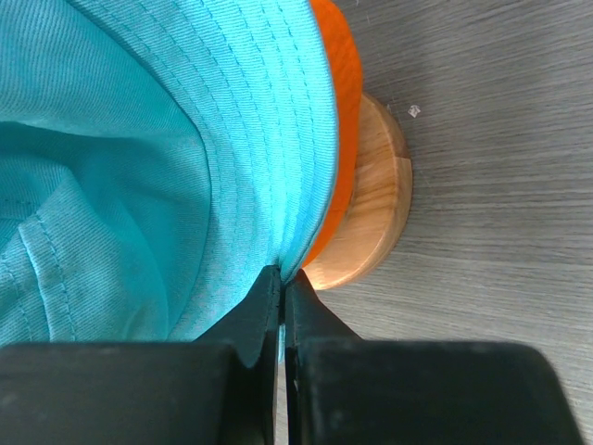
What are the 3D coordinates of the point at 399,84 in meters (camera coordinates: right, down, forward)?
(0.069, -0.091, 0.268)

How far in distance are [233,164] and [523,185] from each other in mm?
161

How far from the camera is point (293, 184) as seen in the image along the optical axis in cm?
14.1

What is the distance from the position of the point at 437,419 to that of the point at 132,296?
14.6 cm

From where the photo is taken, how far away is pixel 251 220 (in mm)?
160

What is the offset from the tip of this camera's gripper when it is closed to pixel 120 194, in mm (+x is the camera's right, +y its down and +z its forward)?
(-68, -32, 18)

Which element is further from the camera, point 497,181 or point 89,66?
point 497,181

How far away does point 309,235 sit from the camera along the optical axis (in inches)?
5.02

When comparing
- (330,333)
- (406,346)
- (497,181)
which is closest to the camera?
(406,346)

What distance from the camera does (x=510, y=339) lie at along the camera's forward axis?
225mm

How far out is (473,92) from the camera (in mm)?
236

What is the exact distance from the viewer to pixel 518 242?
8.74 inches

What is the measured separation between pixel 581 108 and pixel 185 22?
193mm

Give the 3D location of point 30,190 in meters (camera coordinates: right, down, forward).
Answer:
(-0.103, -0.012, 0.152)

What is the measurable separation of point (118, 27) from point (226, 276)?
104 mm

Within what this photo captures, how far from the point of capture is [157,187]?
0.558ft

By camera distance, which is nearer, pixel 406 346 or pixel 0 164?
pixel 406 346

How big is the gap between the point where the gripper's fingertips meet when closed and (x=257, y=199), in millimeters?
32

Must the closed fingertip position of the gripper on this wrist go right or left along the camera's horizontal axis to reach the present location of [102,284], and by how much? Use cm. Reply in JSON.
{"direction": "left", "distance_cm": 6.7}

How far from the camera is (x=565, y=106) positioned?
0.678ft

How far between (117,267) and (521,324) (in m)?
0.21

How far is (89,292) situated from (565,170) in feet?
0.75

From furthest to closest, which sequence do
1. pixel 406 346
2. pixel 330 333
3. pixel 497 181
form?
pixel 497 181
pixel 330 333
pixel 406 346

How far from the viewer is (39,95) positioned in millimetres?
140

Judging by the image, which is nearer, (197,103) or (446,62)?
(197,103)

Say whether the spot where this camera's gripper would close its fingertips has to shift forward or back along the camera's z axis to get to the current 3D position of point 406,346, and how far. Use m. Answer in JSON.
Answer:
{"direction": "back", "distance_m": 0.115}

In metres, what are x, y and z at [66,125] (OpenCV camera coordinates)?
(-0.086, -0.036, 0.148)
